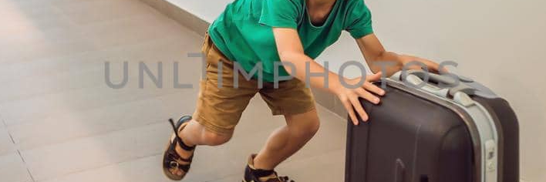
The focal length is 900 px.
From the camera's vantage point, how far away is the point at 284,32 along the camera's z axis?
200cm

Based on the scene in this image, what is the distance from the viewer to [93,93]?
3.53m

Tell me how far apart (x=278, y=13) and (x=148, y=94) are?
1.59 metres

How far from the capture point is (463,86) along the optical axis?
1.72 metres

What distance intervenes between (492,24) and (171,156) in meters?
0.99

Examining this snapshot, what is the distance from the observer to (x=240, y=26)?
227 centimetres

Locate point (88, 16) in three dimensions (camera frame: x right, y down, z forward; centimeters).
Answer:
(-96, -39, 471)

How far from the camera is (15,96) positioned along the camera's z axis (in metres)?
3.50

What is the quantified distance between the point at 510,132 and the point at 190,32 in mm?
2776

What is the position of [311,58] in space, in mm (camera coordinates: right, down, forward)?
(98, -82, 2256)

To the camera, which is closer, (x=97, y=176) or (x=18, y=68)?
(x=97, y=176)

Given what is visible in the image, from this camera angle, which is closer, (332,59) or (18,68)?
(332,59)

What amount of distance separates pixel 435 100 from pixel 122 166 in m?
1.41

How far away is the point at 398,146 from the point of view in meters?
1.74

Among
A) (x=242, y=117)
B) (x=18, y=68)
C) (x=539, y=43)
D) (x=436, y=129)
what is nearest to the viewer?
(x=436, y=129)

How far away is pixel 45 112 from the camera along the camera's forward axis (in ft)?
10.9

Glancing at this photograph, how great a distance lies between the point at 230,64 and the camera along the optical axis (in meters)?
2.37

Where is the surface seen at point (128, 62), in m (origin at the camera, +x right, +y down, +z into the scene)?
(-0.63, -0.12, 3.92)

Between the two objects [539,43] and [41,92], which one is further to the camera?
[41,92]

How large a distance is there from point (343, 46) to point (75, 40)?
1.63 meters

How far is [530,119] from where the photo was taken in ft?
7.65

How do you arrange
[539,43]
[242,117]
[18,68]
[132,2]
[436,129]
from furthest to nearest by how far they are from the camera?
[132,2], [18,68], [242,117], [539,43], [436,129]

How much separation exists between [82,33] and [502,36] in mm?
2551
